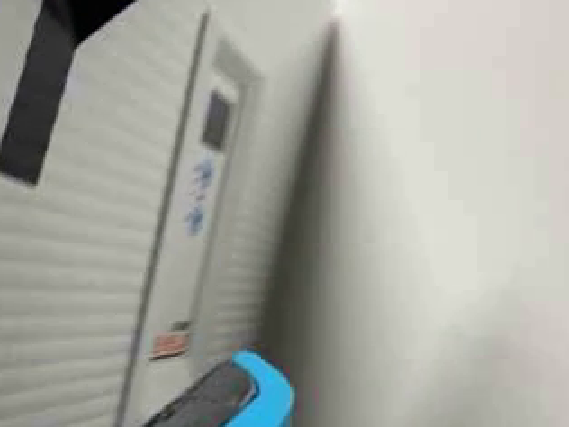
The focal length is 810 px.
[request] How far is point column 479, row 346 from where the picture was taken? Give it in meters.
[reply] Roughly 0.457 m.
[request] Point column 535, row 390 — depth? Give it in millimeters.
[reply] Roughly 445 mm from the viewpoint.
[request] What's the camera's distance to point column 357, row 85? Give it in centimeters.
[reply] 49.1 cm, roughly.
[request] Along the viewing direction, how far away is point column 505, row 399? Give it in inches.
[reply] I'd say 17.7 in.
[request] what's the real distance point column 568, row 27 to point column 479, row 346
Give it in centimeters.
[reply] It's about 18.0 cm.
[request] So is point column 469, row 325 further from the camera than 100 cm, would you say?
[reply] no
